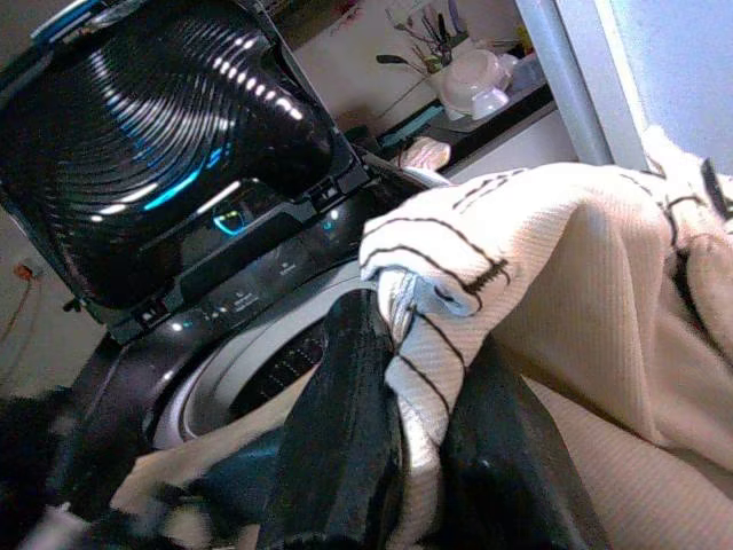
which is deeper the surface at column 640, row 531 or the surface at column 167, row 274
surface at column 167, row 274

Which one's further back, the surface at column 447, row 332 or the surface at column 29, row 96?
surface at column 29, row 96

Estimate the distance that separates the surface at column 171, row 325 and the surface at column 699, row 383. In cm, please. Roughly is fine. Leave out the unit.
74

